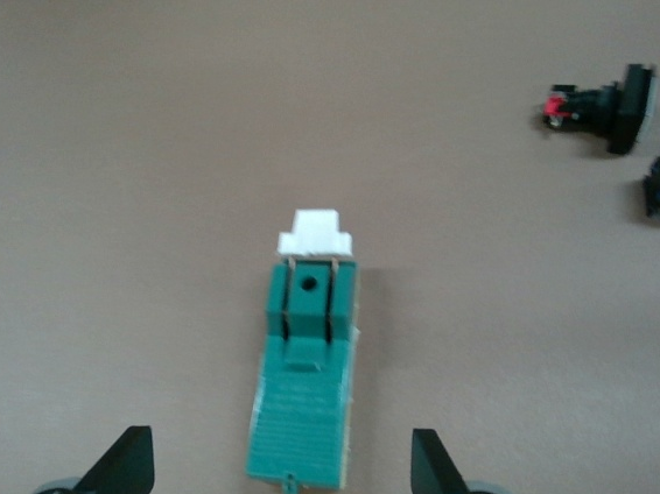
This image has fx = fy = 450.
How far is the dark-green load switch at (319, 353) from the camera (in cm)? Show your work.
Real size: about 4.4 cm
Edges: (265, 348), (352, 356)
Size in the image = sqrt((352 - 265)^2 + (356 - 348)^2) = 87 px
Depth = focal length * real size / size in the image = 450 * 4.4 / 87 = 22.8 cm
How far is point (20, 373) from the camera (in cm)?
27.2
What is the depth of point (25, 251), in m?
0.32
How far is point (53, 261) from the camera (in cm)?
31.1
